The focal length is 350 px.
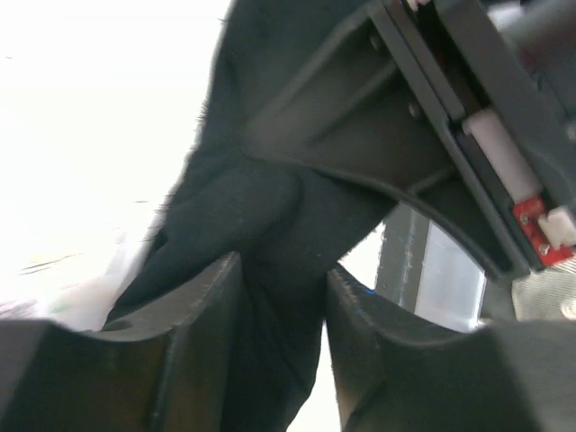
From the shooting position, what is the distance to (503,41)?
9.6cm

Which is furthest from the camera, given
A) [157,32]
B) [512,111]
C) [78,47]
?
[157,32]

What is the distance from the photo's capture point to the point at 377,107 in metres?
0.134

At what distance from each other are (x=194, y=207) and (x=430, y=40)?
0.110 m

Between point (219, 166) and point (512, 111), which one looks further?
point (219, 166)

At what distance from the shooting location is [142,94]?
14.1 cm

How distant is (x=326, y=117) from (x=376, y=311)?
8.7cm

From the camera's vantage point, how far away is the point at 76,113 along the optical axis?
0.124 metres

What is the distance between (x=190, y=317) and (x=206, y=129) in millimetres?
106

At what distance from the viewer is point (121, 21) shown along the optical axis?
0.131m

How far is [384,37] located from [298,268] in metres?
0.095

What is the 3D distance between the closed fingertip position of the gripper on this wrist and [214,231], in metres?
0.030

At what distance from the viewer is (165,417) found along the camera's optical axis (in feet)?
0.215

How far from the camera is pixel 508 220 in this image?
4.09 inches

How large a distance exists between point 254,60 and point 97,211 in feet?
0.330

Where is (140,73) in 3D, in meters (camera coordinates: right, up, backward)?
(-0.056, 0.058, -0.139)

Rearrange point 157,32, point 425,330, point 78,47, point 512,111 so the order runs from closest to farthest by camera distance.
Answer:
1. point 425,330
2. point 512,111
3. point 78,47
4. point 157,32

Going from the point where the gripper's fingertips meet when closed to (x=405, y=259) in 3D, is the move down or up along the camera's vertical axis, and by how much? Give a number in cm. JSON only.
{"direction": "down", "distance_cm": 2.6}

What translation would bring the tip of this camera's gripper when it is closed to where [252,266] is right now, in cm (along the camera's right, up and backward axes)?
(-1.1, -0.3, -0.8)

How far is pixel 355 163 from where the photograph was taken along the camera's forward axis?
0.462 feet

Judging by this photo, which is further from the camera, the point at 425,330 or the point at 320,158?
the point at 320,158

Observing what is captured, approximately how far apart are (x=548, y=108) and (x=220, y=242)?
0.120 meters

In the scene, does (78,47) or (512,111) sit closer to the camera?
(512,111)

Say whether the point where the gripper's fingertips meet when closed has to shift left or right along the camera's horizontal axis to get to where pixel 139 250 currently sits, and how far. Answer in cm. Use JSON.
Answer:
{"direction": "left", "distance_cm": 5.9}

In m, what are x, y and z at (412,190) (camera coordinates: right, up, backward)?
(0.047, 0.010, -0.125)

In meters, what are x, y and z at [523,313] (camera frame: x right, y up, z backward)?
(0.620, -0.241, -0.892)

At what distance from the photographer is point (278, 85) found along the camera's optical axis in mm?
168
